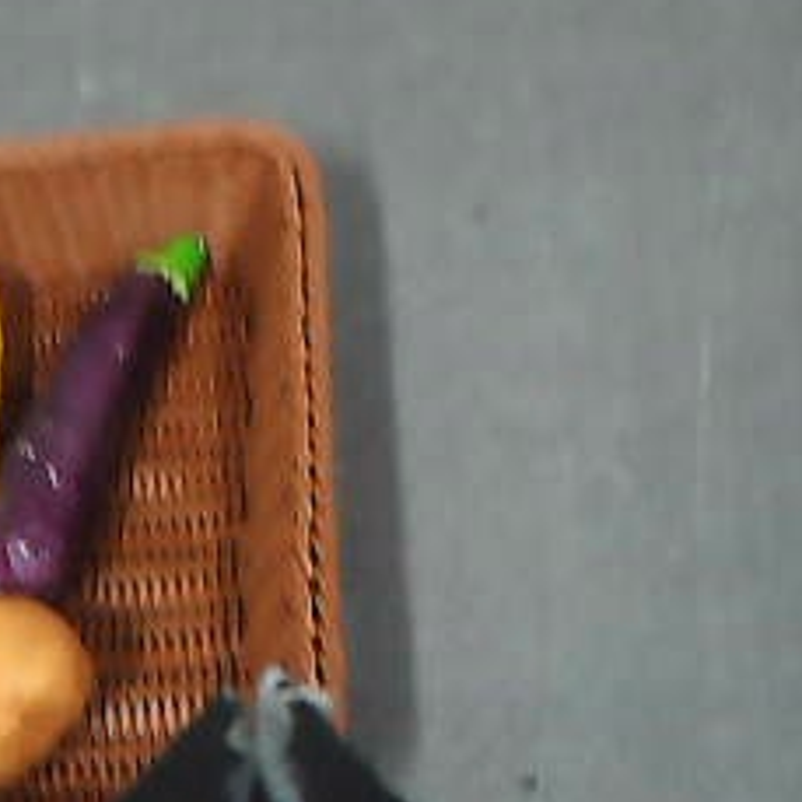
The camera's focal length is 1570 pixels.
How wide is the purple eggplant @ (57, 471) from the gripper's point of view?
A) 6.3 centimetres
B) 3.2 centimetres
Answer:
B
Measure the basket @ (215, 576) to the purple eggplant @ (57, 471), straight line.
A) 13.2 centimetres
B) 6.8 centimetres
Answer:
B
